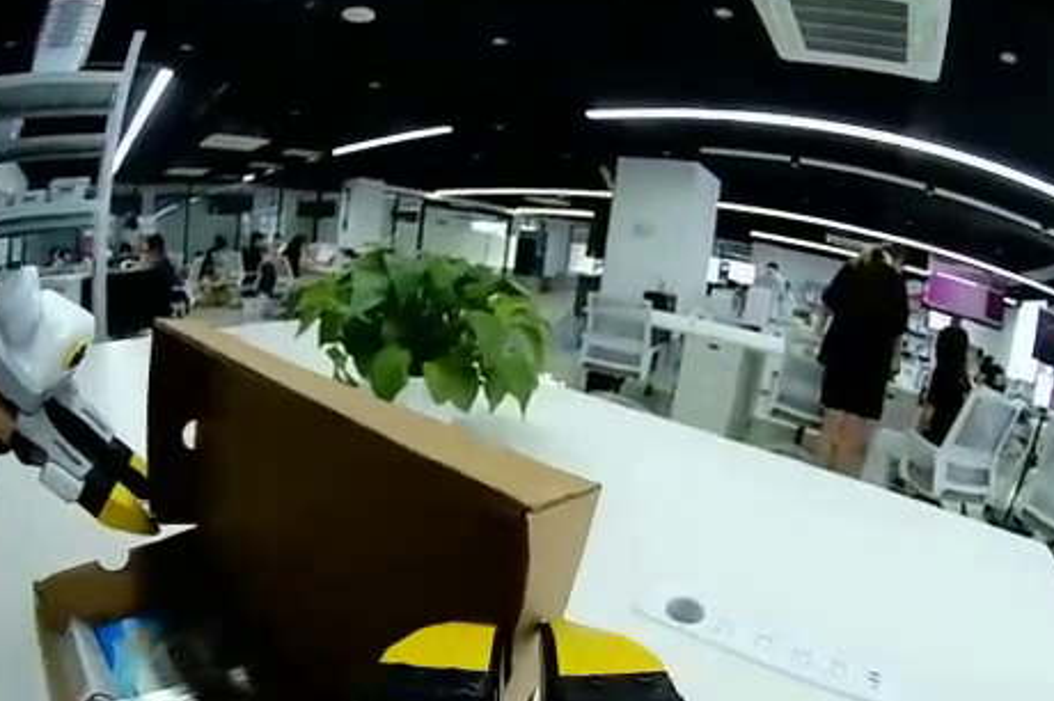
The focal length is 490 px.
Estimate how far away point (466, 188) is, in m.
5.407
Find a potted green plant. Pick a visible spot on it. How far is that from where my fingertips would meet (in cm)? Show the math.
Where the fingertips would meet: at (558, 590), depth ≈ 12.8 cm
Potted green plant: at (454, 324), depth ≈ 61.9 cm
Forward = object depth − fingertip depth = 61.9 − 12.8 = 49.1 cm
Right of the fingertips ≈ -9.3 cm
Down from the fingertips ≈ -14.4 cm
Total distance = √(forward² + right² + down²) = √(49.1² + (-9.3)² + (-14.4)²) = 52.0 cm
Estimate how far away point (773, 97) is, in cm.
268.9
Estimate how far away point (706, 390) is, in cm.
292.5
